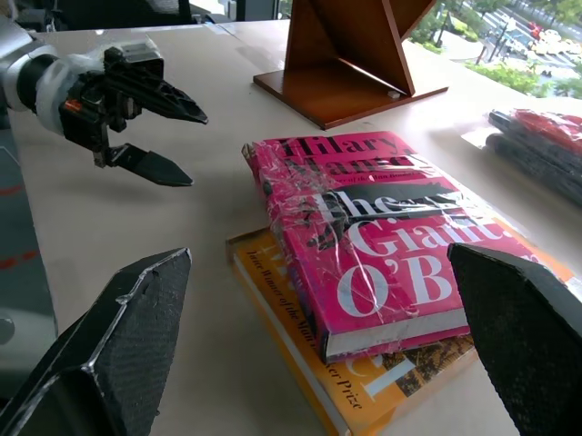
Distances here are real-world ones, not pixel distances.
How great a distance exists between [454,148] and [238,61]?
324 millimetres

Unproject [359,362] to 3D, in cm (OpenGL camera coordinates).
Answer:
(4.2, -8.4, -20.8)

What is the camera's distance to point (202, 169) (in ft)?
1.067

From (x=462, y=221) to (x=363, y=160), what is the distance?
9.7 cm

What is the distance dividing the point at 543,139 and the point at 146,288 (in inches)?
16.05

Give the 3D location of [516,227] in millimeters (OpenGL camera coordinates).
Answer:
(194, -8, -301)

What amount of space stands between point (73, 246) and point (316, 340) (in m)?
0.195

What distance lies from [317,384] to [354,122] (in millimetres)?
301

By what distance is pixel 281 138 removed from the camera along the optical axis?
0.355m

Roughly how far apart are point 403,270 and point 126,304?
7.16 inches

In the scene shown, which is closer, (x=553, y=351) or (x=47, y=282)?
(x=553, y=351)

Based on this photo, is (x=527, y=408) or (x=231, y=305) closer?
(x=527, y=408)

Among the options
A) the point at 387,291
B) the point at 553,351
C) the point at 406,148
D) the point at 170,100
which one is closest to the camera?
the point at 553,351

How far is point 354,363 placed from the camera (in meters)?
0.207

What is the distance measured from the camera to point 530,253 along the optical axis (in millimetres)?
239

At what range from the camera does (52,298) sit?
9.42 inches

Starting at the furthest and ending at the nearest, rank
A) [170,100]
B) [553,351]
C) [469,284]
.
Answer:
[170,100], [469,284], [553,351]

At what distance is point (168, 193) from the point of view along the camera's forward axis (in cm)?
31.2

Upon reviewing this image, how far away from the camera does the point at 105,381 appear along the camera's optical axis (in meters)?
0.058

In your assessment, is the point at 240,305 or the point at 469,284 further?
the point at 240,305

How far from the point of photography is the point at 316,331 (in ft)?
0.651

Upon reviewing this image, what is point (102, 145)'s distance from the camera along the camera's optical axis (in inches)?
10.77

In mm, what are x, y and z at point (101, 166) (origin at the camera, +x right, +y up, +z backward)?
(-152, 42, -292)
